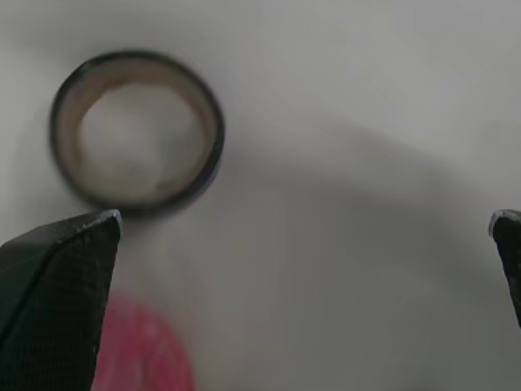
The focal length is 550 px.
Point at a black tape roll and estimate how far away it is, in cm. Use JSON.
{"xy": [109, 71], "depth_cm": 14.1}
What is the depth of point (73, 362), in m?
0.077
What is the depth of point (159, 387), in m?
0.109
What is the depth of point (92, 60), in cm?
14.1
